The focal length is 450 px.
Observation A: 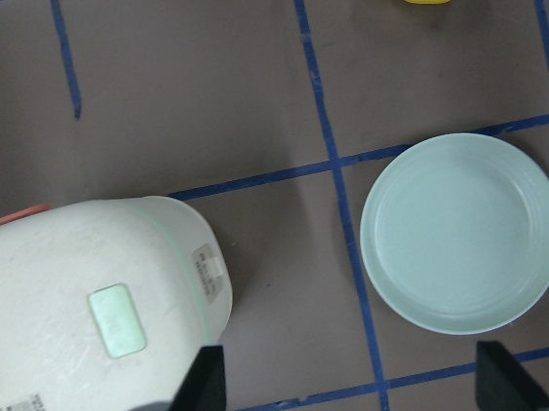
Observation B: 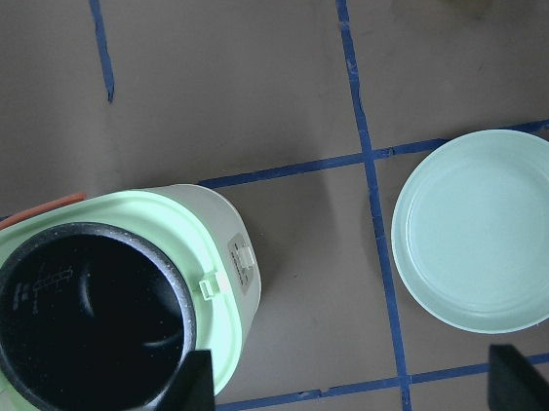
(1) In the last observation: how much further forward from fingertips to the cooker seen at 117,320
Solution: 0.238 m.
